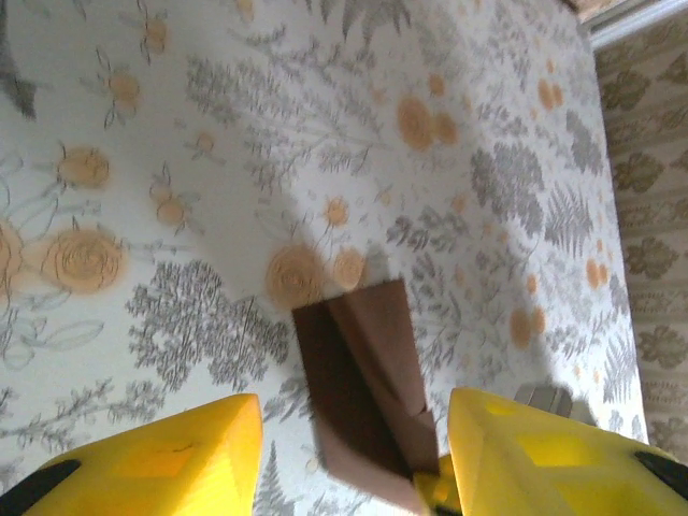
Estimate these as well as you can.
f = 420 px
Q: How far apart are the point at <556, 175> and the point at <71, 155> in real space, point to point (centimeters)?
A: 50.5 centimetres
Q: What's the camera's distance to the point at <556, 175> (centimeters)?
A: 51.1 centimetres
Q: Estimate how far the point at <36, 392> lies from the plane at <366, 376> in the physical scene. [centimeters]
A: 17.1 centimetres
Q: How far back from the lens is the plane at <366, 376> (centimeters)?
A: 26.6 centimetres
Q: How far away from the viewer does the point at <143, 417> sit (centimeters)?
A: 18.1 centimetres
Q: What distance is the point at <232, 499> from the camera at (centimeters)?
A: 7.3 centimetres
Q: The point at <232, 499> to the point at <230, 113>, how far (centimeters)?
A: 20.2 centimetres
